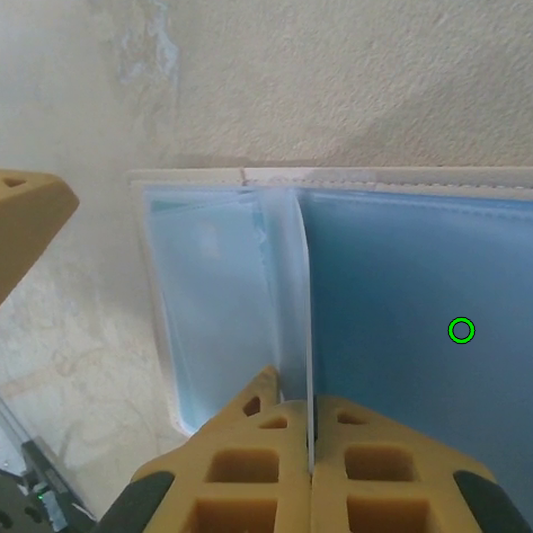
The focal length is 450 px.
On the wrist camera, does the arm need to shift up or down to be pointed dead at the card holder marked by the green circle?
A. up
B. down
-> A
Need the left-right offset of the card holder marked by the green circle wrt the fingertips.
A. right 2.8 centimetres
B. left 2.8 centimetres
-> A
